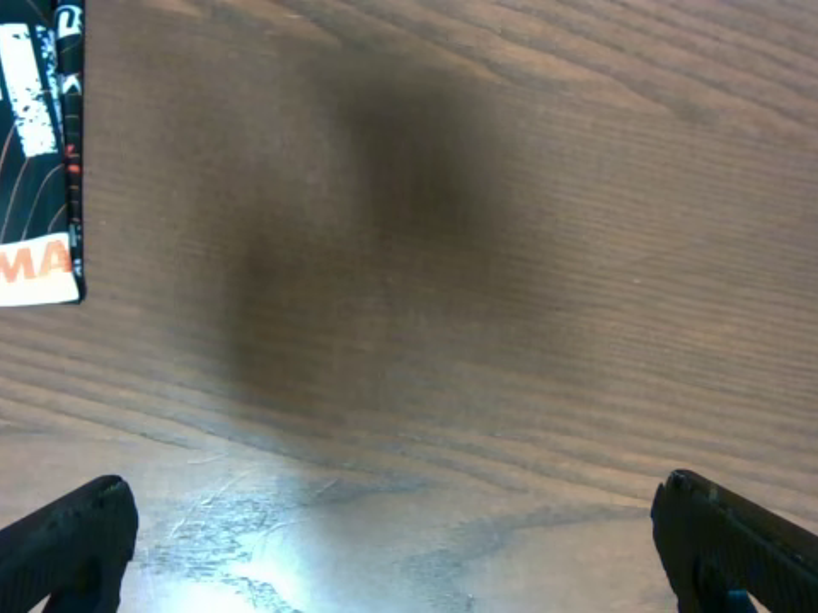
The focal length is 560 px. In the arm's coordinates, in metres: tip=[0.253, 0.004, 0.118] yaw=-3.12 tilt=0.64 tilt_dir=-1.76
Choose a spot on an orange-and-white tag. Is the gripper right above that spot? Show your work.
Orange-and-white tag: at (23, 269)
Going straight down, the gripper lands at: (344, 443)
Error right in the picture ≈ -0.121 m
Error up in the picture ≈ 0.064 m
Picture right, in the arm's axes = (cos(yaw), sin(yaw)) = (cos(-3.12), sin(-3.12)) = (-1.000, -0.022)
Picture up, in the arm's axes = (-sin(yaw), cos(yaw)) = (0.022, -1.000)
Move = error right × picture right + error up × picture up = -0.121 × (-1.000, -0.022) + 0.064 × (0.022, -1.000) = (0.122, -0.061) m
Goal = tip + move = (0.253, 0.004) + (0.122, -0.061) = (0.375, -0.057) m
Length of the move = √(0.122² + (-0.061)²) = 0.136 m
Lined up (within 0.02 m)? 0.136 ≥ 0.02, so no
